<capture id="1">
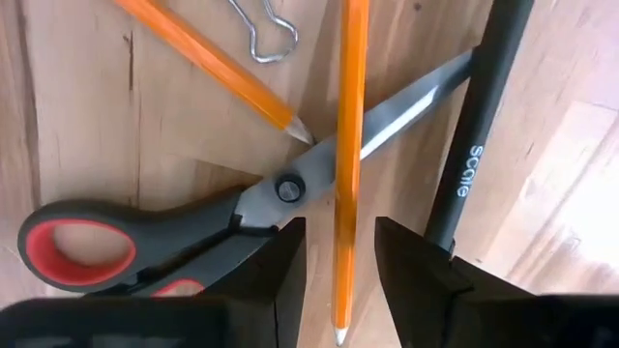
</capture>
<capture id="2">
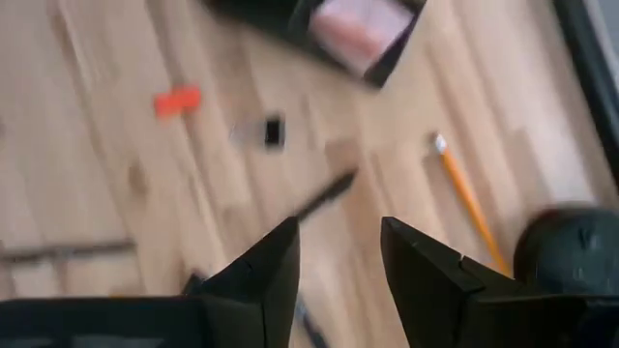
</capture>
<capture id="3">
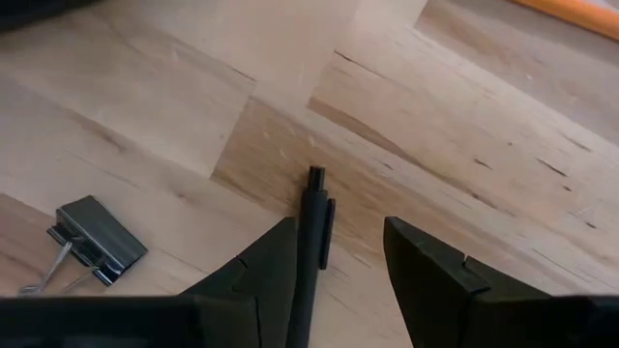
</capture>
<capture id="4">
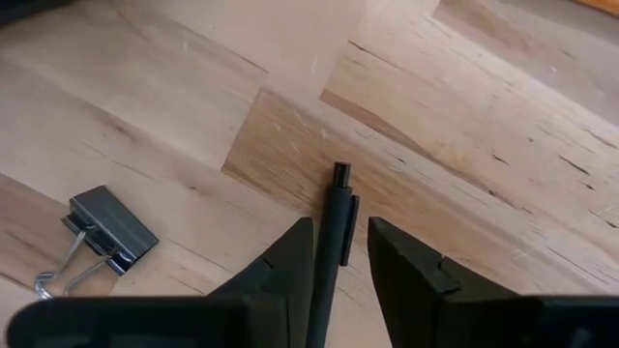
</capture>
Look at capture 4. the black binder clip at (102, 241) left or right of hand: left
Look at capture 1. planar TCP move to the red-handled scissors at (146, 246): left by 7.4 cm, down by 1.1 cm
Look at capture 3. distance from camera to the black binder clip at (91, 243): 11.5 cm
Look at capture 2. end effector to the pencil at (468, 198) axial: 19.9 cm
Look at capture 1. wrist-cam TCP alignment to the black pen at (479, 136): right by 4.1 cm, up by 3.2 cm
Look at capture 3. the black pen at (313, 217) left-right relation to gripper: left
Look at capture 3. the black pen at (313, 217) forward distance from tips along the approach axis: 1.4 cm
